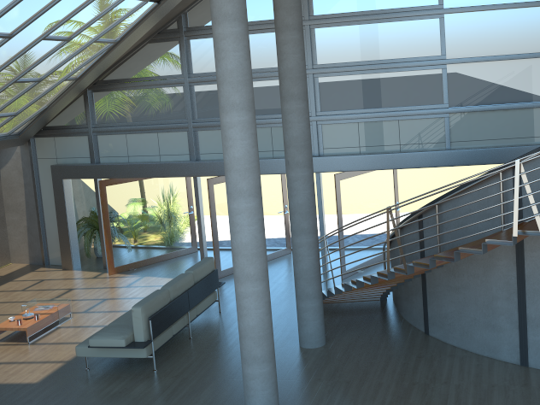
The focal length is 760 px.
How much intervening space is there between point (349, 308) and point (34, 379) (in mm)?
4803

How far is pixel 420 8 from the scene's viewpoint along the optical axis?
13297mm

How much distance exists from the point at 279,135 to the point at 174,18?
121 inches

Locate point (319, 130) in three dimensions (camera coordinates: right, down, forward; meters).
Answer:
(0.92, -1.36, 14.19)

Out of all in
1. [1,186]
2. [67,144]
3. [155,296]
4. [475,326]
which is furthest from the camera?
[1,186]

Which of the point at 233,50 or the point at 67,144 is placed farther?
the point at 67,144

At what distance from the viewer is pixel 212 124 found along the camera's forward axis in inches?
584

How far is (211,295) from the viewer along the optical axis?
1255 centimetres

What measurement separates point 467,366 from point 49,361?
19.3 ft

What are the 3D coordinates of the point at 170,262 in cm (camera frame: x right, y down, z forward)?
(-213, 129, 1660)

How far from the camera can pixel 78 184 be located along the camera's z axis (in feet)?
61.5

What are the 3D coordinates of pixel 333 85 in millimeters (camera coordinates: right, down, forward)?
(1183, -2170, 13978)

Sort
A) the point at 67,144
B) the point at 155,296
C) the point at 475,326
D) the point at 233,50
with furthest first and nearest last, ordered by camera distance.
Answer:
the point at 67,144 → the point at 155,296 → the point at 475,326 → the point at 233,50

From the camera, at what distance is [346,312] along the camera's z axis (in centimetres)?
1213

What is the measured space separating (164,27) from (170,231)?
453cm

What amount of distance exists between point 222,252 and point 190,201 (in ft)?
8.64

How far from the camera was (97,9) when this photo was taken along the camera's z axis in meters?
12.0

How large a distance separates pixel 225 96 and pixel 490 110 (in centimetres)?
699

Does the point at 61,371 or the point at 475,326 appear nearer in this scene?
the point at 475,326

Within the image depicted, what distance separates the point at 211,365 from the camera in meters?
10.4

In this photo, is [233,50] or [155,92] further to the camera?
[155,92]

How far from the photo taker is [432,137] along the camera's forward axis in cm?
1368

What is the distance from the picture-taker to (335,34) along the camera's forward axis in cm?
1379
